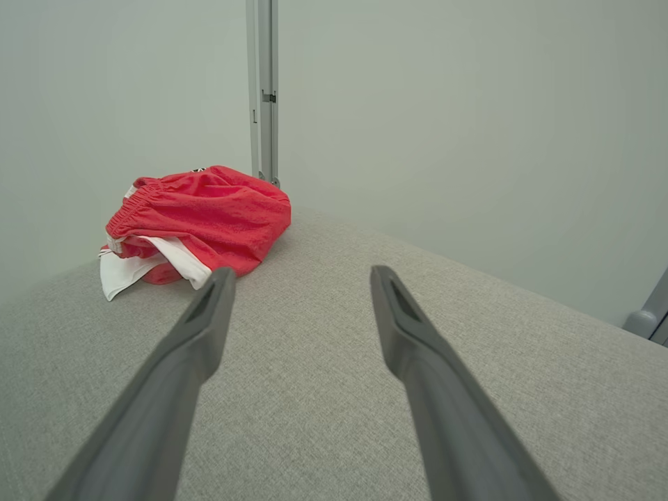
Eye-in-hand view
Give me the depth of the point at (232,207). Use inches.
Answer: Estimated at 14.7 inches.
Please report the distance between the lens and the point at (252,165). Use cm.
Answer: Roughly 100.4 centimeters from the viewpoint.
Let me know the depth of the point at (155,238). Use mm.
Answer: Depth: 332 millimeters.
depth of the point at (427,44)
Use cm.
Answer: About 72.3 centimeters.
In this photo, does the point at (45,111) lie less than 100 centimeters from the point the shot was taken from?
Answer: Yes.
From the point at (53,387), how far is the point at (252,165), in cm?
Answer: Close to 83.1 centimeters.
